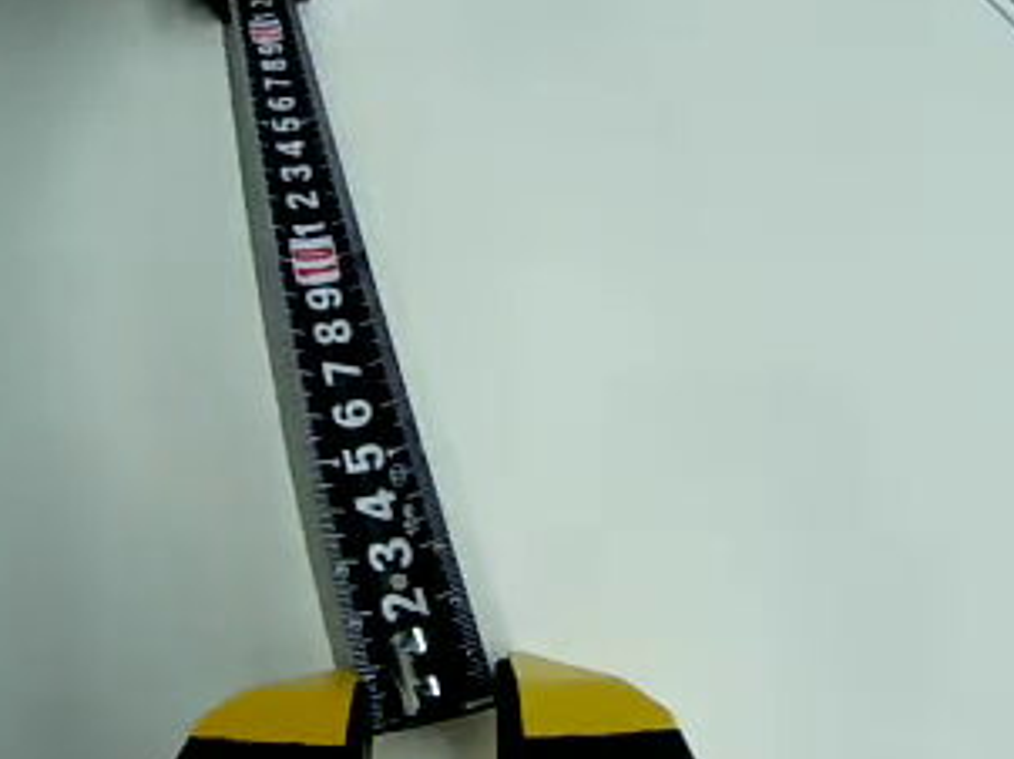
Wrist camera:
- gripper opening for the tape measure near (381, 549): 27 mm.
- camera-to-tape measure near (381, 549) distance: 132 mm.
